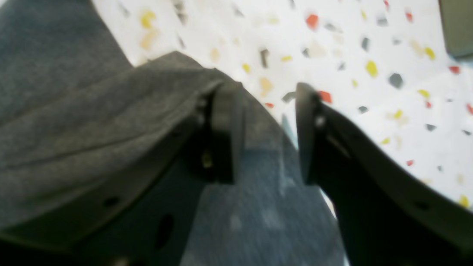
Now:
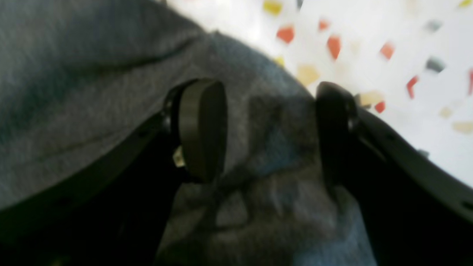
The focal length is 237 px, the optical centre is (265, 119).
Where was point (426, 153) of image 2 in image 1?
hidden
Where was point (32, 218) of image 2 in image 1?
on the gripper
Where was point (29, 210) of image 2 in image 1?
on the gripper
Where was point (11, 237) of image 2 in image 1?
on the gripper
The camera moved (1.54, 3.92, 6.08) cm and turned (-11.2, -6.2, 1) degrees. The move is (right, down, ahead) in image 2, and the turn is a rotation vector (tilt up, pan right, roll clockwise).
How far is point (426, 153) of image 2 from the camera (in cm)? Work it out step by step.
Same point in image 1: hidden, so can't triangulate
Depth ≈ 12.7 cm
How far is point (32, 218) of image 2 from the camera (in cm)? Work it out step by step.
Same point in image 1: it moves with the camera, so can't triangulate
Depth ≈ 4.7 cm
